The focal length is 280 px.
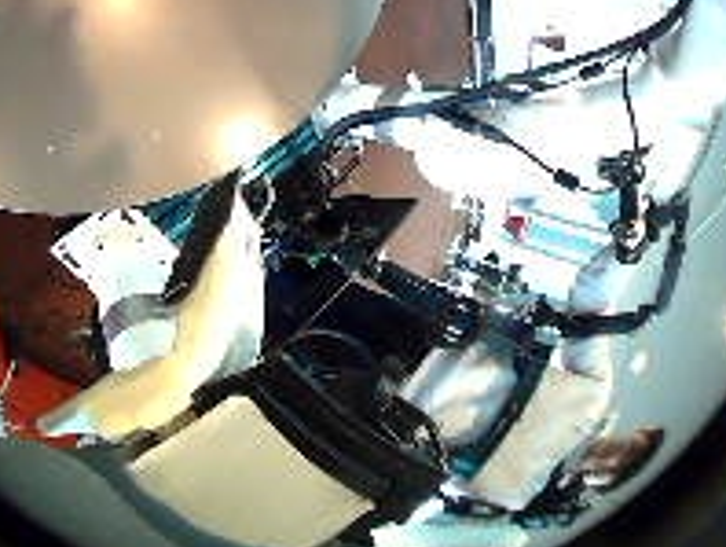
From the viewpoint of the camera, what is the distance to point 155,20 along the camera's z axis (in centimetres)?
12.9

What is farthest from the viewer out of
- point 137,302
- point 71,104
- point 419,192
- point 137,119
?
point 419,192

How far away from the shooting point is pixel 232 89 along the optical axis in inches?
9.18

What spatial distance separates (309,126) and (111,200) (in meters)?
0.352

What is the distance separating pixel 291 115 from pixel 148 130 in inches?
7.29

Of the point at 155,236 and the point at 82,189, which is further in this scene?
the point at 155,236

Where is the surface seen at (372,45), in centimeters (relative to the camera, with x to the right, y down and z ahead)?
(10.4, -128.9, 126.6)

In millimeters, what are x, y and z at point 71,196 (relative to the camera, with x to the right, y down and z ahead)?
(-273, -27, 183)

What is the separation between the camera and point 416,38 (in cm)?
154.5

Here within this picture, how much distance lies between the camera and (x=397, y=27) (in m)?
1.336

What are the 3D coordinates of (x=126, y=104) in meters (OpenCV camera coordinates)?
(-0.219, -0.122, 0.166)

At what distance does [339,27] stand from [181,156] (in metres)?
0.284

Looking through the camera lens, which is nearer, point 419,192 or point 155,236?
point 155,236

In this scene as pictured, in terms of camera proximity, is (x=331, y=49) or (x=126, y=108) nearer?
(x=126, y=108)

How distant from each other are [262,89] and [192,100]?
8.9 cm

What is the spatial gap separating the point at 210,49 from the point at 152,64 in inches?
2.56

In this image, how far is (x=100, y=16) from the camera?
3.72 inches

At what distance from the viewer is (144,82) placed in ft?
0.538

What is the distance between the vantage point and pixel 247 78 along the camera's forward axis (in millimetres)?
237

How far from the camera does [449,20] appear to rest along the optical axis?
5.864 ft

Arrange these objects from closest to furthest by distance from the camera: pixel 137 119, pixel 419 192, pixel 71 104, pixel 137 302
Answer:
pixel 71 104 < pixel 137 119 < pixel 137 302 < pixel 419 192

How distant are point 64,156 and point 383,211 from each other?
0.478 metres

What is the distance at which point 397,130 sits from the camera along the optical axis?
358mm
